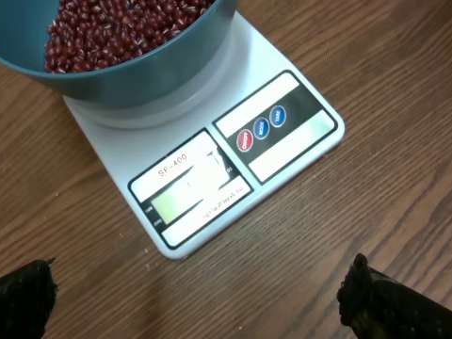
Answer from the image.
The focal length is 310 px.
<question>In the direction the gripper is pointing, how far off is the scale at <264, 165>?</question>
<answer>11.5 centimetres</answer>
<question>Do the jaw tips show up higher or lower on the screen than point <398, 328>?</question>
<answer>Higher</answer>
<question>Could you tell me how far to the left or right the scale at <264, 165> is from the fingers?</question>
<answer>Right 4.1 centimetres</answer>
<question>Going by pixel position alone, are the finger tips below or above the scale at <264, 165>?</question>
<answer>Below</answer>
